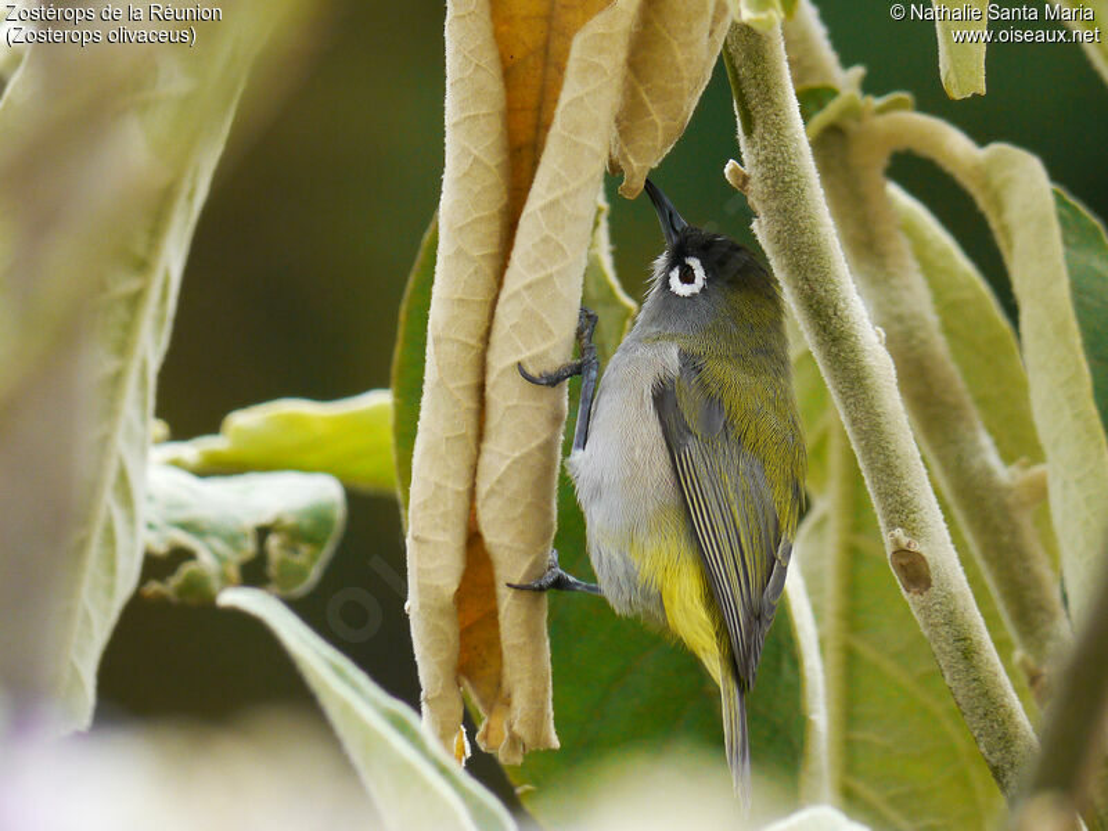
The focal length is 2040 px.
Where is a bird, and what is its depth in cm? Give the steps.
Position in the image: (694, 461)
Edge pixels: (650, 184), (744, 805)
Size in the image = sqrt((744 - 650)^2 + (805 - 184)^2) = 628 px
True size: about 9.4 cm
Distance = focal length * true size / size in the image = 2040 * 9.4 / 628 = 30.5 cm
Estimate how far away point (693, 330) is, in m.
0.331
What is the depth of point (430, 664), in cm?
19.0
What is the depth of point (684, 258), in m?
0.332
